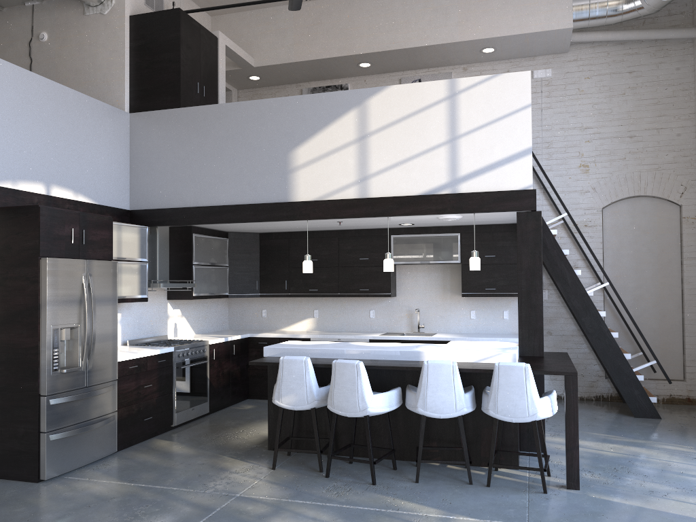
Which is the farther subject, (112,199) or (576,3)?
(576,3)

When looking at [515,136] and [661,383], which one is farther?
[661,383]

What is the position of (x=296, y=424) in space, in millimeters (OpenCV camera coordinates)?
(-471, 1416, 5536)

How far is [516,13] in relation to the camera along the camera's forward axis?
293 inches

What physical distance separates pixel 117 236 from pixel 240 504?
3.13 m

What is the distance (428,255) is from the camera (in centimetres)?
780

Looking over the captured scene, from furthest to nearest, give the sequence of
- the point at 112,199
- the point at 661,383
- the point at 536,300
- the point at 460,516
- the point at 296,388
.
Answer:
the point at 661,383
the point at 112,199
the point at 536,300
the point at 296,388
the point at 460,516

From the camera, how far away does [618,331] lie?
25.8ft

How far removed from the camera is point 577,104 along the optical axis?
26.2 feet

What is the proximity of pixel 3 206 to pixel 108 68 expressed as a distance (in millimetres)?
2694

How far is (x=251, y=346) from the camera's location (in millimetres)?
8136

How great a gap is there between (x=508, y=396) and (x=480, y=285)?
10.7 feet

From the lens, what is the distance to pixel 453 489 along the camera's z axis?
4492 millimetres

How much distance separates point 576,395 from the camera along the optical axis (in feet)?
14.7

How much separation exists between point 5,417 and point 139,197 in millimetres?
2810

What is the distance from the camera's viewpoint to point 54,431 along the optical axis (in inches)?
189

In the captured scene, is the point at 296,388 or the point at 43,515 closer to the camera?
the point at 43,515

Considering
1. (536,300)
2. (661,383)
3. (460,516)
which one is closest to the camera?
(460,516)

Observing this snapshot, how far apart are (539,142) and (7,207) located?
6.36m

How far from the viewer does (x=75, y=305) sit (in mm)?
5021

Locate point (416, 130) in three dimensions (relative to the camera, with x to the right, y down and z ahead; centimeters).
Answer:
(67, -136, 585)

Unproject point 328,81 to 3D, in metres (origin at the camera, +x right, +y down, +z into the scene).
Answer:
(-0.29, -2.82, 9.03)

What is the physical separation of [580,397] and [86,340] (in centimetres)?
606
